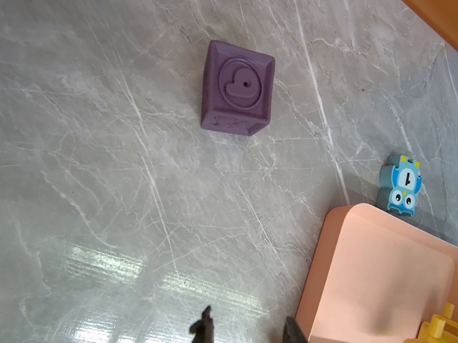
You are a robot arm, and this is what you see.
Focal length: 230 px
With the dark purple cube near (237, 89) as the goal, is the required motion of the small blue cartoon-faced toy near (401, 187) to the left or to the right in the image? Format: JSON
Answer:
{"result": "left"}
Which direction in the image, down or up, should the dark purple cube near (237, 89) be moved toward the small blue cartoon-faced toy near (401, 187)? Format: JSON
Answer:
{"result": "down"}
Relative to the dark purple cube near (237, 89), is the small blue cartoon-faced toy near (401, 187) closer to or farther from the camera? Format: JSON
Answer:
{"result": "farther"}
